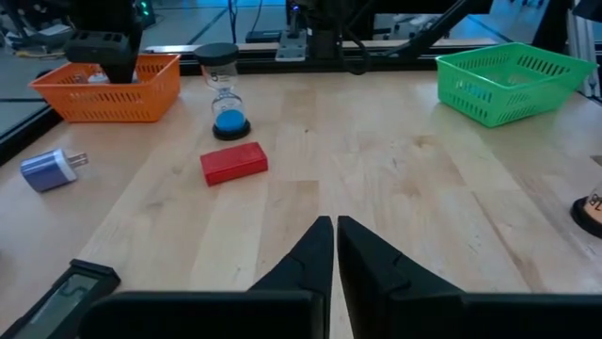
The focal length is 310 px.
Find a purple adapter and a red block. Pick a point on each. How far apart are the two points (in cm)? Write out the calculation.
Purple adapter: at (49, 169), depth ≈ 28.5 cm
Red block: at (235, 162), depth ≈ 29.7 cm
Difference in the image plane ≈ 17.4 cm
Depth difference = 29.7 - 28.5 = 1.2 cm
Straight-line distance = √(difference in the image plane² + depth difference²) = √(17.4² + 1.2²) = 17.4 cm
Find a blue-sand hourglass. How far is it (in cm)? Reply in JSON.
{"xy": [224, 94], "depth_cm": 33.9}
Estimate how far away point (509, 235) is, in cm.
23.8
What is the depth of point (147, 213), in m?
0.27
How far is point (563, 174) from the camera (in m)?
0.29
